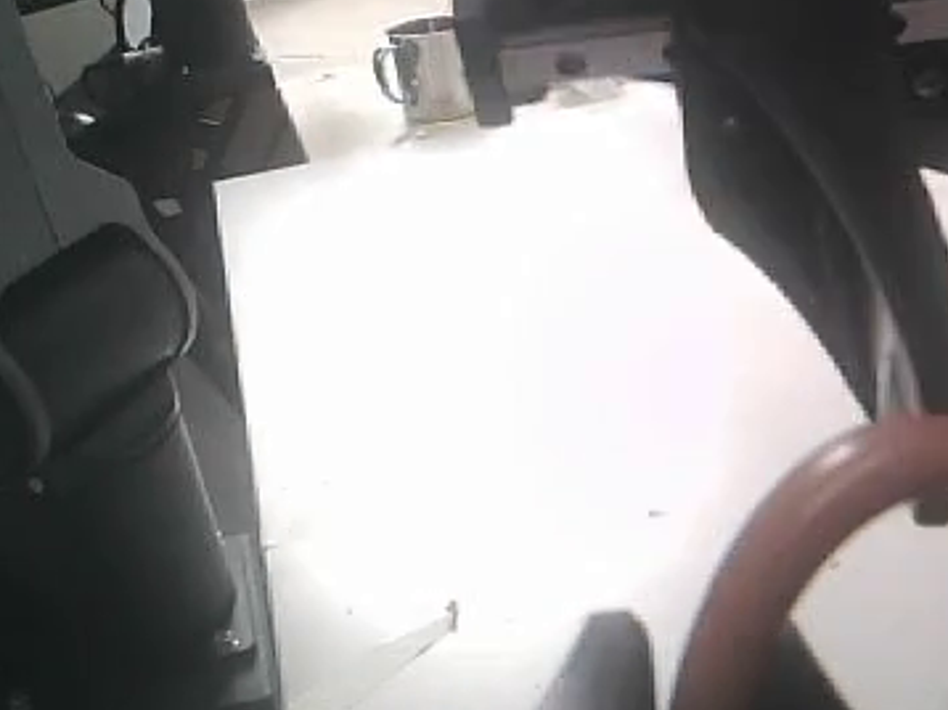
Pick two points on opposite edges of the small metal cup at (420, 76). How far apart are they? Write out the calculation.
Real size ≈ 9.9 cm
Edges: (408, 21), (431, 122)
Apparent size = √((431 - 408)² + (122 - 21)²) = 104 px
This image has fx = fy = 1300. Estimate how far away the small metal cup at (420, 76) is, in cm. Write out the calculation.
Distance = focal length × real size / apparent size = 1300 × 9.9 / 104 = 123.8 cm
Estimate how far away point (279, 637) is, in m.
0.53
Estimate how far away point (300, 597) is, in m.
0.55
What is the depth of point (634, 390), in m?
0.70
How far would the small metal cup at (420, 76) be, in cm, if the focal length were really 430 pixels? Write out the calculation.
Distance = focal length × real size / apparent size = 430 × 9.9 / 104 = 40.9 cm
